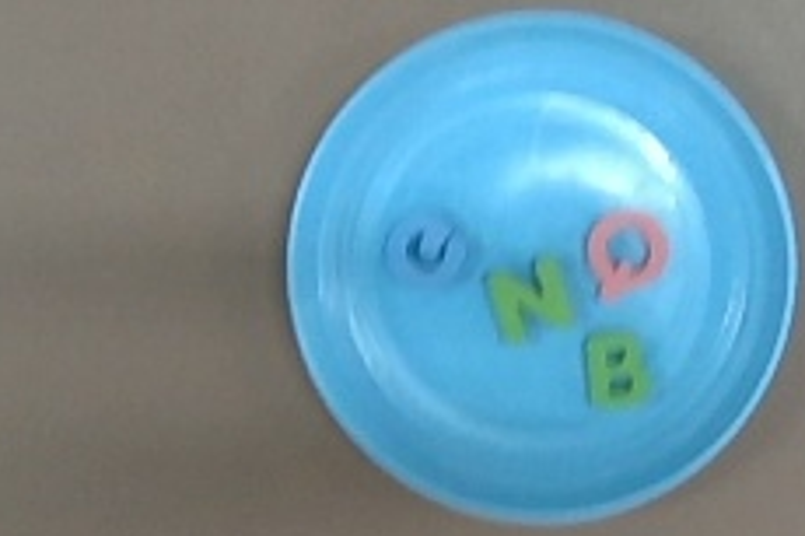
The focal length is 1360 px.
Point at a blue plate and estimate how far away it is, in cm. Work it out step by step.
Position in the image: (540, 232)
Edges: (363, 88), (721, 447)
Apparent size = √((721 - 363)² + (447 - 88)²) = 507 px
Actual size ≈ 19.7 cm
Distance = focal length · actual size / apparent size = 1360 · 19.7 / 507 = 52.8 cm
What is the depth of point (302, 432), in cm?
56.4
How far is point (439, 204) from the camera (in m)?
0.54
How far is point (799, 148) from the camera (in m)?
0.54
